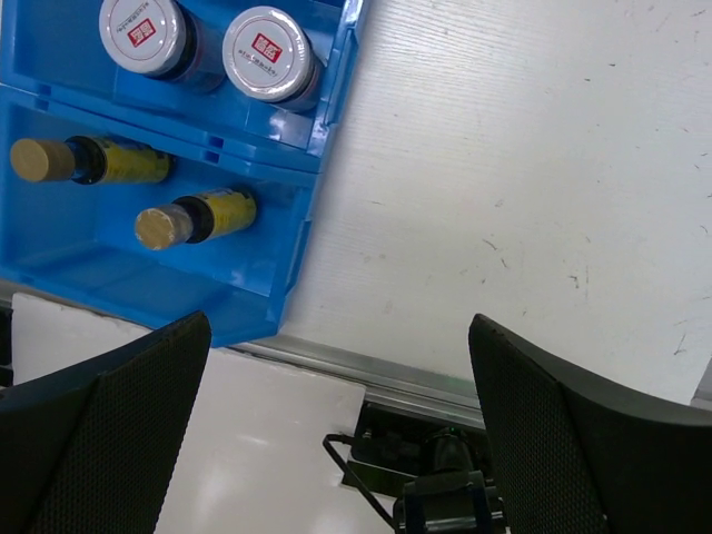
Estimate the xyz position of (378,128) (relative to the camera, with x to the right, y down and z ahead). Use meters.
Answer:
(0.021, -0.133, 0.399)

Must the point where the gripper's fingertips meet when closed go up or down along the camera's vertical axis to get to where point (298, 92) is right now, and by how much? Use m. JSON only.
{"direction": "up", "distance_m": 0.152}

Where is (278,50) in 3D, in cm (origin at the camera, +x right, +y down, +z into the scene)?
(-5.4, -15.5, 30.0)

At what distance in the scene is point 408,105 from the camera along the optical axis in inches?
15.39

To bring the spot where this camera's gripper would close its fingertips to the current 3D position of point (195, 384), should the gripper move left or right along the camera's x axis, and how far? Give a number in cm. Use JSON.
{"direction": "left", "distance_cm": 4.5}

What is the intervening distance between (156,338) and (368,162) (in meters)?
0.32

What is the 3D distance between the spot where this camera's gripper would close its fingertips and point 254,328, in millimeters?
247

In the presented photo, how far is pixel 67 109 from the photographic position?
316 mm

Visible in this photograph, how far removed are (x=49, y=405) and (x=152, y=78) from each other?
328mm

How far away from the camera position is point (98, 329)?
1.584ft

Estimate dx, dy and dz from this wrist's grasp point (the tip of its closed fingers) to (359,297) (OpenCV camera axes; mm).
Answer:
(10, 7, 291)

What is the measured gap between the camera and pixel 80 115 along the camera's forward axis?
12.47 inches

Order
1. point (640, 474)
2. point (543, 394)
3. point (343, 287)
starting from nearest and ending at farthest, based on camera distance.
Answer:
point (640, 474) < point (543, 394) < point (343, 287)

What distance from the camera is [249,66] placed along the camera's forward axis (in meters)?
0.30

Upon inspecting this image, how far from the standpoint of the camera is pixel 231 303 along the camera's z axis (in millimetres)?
413

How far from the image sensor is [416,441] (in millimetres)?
467

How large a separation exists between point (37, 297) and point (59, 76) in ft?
0.85

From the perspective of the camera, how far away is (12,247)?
360mm

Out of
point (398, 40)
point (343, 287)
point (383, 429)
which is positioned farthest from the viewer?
point (383, 429)

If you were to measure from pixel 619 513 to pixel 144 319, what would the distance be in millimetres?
353

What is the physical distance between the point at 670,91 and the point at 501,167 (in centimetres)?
14.8

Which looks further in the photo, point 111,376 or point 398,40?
point 398,40

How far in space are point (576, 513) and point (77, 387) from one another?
0.313ft

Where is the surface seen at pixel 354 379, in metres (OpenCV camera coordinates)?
(-0.002, 0.113, 0.465)

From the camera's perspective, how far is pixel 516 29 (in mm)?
366

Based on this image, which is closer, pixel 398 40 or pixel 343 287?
pixel 398 40

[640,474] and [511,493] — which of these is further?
[511,493]
